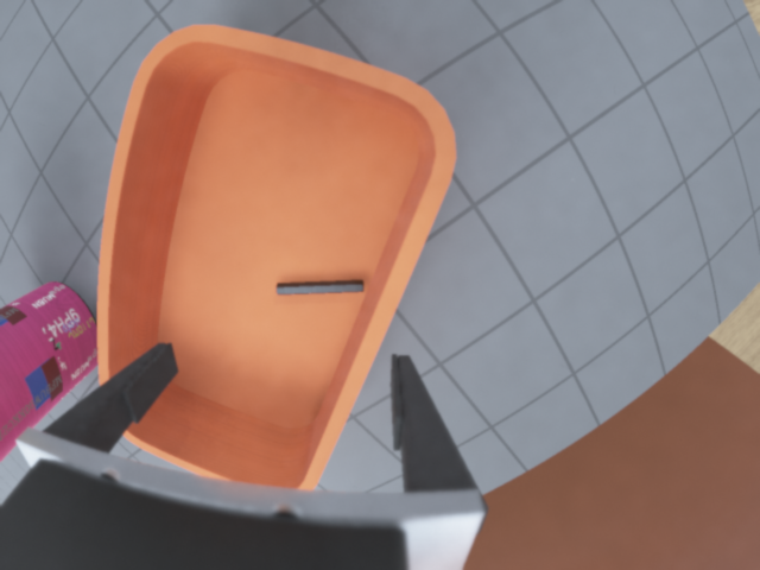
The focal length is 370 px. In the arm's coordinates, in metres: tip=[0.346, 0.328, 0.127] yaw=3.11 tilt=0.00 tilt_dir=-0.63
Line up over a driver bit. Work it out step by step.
Driver bit: pixel (320, 287)
Going straight down, the gripper lands at: (310, 290)
Offset right in the image: about 0.004 m
Offset up in the image: about 0.001 m
Image right, in the arm's axes = (cos(yaw), sin(yaw)) = (cos(3.11), sin(3.11)) = (-1.000, 0.032)
Image up, in the arm's axes = (-sin(yaw), cos(yaw)) = (-0.032, -1.000)
Move = offset right * image right + offset up * image up = 0.004 * (-1.000, 0.032) + 0.001 * (-0.032, -1.000) = (-0.004, -0.001) m
New position = tip + move = (0.346, 0.328) + (-0.004, -0.001) = (0.342, 0.327) m
Length of the move = sqrt((-0.004)^2 + (-0.001)^2) = 0.004 m
Already lined up (within 0.02 m)? 0.004 < 0.02, so yes
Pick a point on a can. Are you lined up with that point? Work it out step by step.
Can: pixel (42, 355)
Going straight down, the gripper lands at: (310, 290)
Offset right in the image: about -0.143 m
Offset up in the image: about -0.024 m
Image right, in the arm's axes = (cos(yaw), sin(yaw)) = (cos(3.11), sin(3.11)) = (-1.000, 0.032)
Image up, in the arm's axes = (-sin(yaw), cos(yaw)) = (-0.032, -1.000)
Move = offset right * image right + offset up * image up = -0.143 * (-1.000, 0.032) + (-0.024) * (-0.032, -1.000) = (0.144, 0.019) m
New position = tip + move = (0.346, 0.328) + (0.144, 0.019) = (0.490, 0.347) m
Length of the move = sqrt(0.144^2 + 0.019^2) = 0.145 m
Lined up (within 0.02 m)? 0.145 >= 0.02, so no
